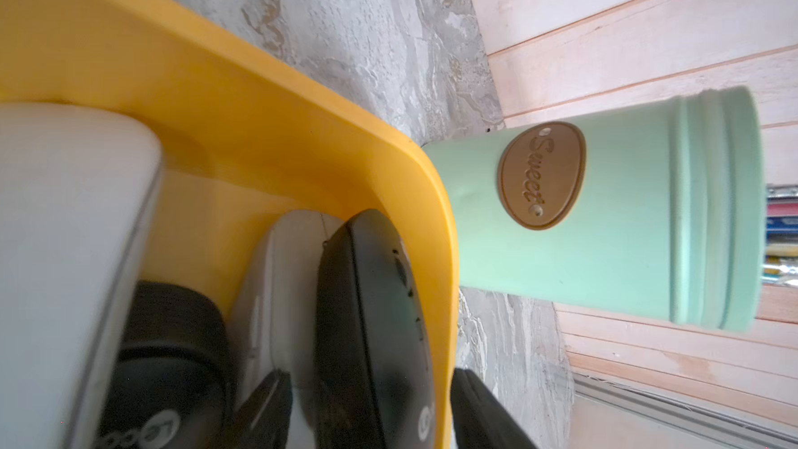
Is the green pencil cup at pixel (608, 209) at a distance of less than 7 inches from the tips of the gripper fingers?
Yes
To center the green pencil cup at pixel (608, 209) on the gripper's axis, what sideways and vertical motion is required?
Right by 4.2 inches, up by 1.1 inches
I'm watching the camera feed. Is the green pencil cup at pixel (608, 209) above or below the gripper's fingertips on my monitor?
Above
